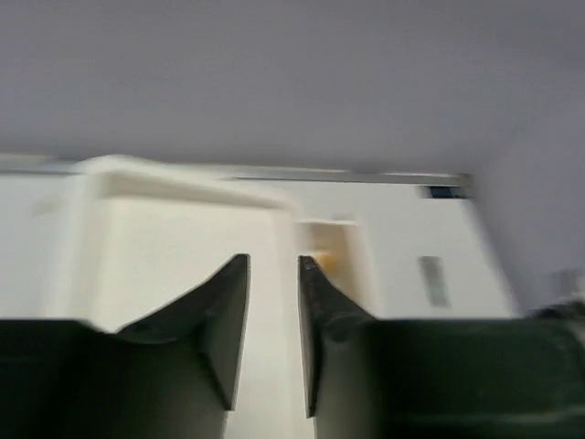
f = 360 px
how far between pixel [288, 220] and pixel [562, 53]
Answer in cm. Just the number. 49.8
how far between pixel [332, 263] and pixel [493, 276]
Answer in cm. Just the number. 47.4
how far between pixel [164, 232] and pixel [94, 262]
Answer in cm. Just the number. 5.7
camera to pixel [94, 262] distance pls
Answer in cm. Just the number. 26.6
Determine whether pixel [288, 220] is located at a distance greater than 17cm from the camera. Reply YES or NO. YES.
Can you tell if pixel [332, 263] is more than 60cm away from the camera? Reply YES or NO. NO.
